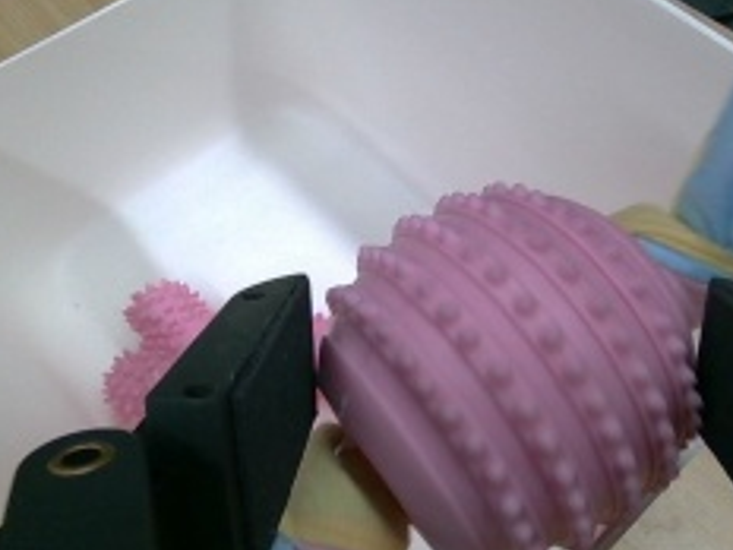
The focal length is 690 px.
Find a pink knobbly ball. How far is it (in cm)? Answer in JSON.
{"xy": [516, 368], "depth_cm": 8.4}
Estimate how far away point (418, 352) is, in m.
0.086
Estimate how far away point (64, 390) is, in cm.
26.4
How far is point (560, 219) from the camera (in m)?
0.095
